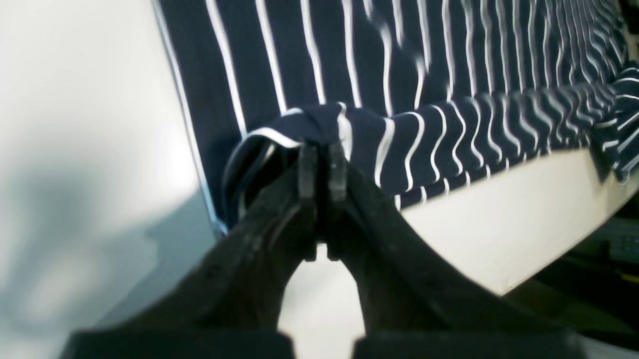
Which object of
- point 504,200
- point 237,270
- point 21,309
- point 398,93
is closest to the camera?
point 237,270

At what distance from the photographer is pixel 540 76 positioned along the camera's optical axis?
0.316 meters

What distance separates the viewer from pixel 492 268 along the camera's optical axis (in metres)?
0.275

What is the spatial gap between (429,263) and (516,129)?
291mm

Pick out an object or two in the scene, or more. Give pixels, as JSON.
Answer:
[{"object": "t-shirt", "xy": [380, 150]}]

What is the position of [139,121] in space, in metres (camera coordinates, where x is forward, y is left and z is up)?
(0.128, 0.088, 0.029)

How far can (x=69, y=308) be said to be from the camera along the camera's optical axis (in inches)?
4.58

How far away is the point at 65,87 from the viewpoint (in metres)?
0.114

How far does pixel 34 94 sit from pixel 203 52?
71mm

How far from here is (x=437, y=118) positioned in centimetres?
21.5

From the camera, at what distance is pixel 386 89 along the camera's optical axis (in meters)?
0.197

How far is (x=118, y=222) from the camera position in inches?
4.90

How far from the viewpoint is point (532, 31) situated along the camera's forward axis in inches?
11.94

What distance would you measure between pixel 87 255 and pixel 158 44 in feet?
0.338

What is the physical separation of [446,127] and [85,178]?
23.4 centimetres

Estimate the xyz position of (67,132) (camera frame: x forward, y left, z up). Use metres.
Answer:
(0.115, 0.111, 0.022)

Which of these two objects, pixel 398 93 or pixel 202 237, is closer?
pixel 202 237
